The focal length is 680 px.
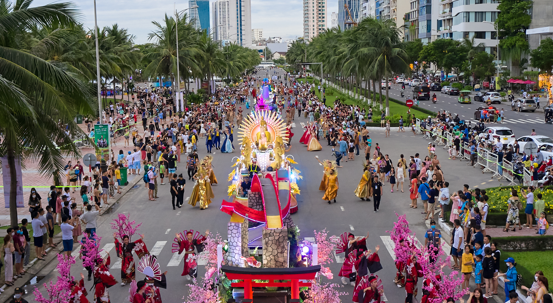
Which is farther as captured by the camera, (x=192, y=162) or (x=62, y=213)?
(x=192, y=162)

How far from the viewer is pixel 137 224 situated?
66.1ft

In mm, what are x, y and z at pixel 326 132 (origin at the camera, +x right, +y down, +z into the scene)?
(3306, -1243, 44677)

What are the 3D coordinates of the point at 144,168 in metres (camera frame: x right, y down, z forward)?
(-5.56, 0.71, 28.48)

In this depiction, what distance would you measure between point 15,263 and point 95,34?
17.2 meters

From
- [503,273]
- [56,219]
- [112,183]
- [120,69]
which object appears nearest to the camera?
[503,273]

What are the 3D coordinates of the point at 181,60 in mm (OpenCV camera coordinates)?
(-9439, -8988, 67309)

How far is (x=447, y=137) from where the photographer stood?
4001 cm

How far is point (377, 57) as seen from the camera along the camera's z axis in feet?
188

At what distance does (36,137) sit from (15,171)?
3.15 metres

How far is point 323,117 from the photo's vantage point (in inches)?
1874

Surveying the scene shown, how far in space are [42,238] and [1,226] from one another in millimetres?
5189

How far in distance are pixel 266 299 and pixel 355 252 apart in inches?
163

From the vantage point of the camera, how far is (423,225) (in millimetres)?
22477

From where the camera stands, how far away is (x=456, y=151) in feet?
120

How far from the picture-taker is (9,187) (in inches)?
940

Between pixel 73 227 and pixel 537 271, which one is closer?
pixel 537 271

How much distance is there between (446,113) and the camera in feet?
186

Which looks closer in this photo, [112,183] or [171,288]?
[171,288]

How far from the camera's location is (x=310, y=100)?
64.6 metres

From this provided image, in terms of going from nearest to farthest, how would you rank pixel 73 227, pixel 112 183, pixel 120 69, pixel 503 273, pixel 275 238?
pixel 275 238
pixel 503 273
pixel 73 227
pixel 112 183
pixel 120 69

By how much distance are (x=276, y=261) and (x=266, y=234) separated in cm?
52

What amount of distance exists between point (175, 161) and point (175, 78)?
4349 centimetres
